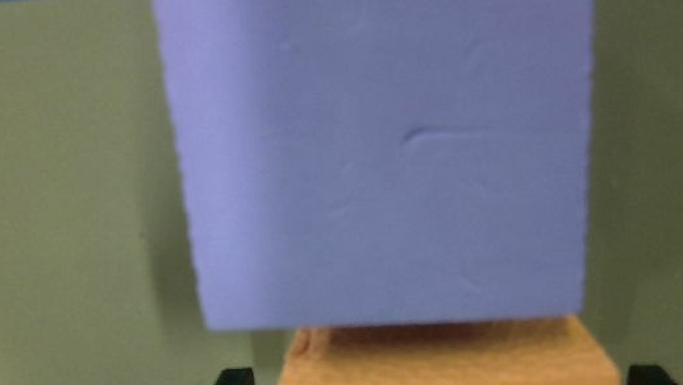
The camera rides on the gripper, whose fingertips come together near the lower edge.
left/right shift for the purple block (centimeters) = left: 1.3
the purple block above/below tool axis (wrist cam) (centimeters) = up: 7.3
